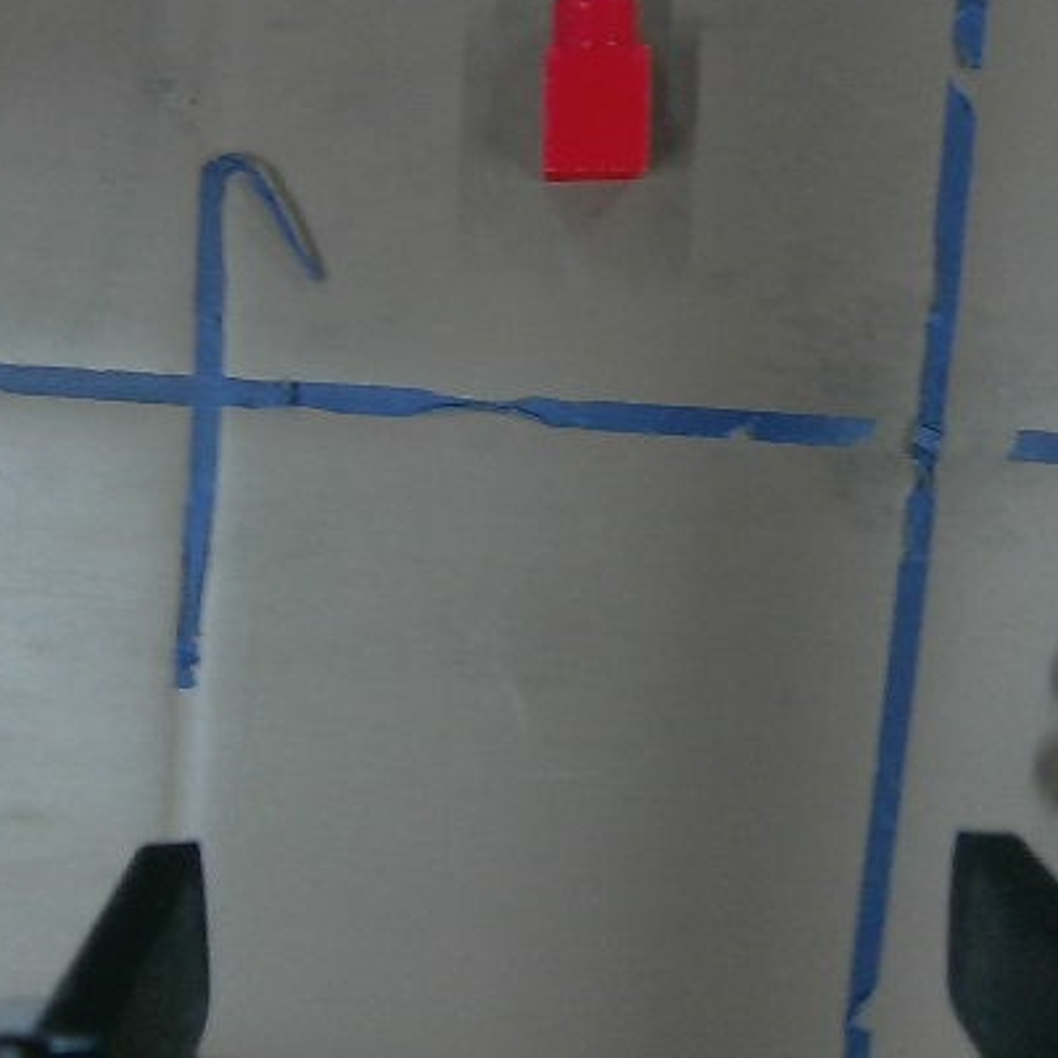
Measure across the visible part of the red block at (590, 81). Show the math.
True size ~ 3.1 cm
Opposite edges: (547, 81), (650, 81)
Apparent size = 650 - 547 = 103 px
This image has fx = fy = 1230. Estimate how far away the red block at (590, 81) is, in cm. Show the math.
Distance = focal length * true size / apparent size = 1230 * 3.1 / 103 = 37.0 cm
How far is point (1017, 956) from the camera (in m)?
0.127
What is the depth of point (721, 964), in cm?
42.7
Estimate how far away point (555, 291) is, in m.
0.404
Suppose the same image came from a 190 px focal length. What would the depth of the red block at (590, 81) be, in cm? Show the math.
Distance = focal length * true size / apparent size = 190 * 3.1 / 103 = 5.7 cm
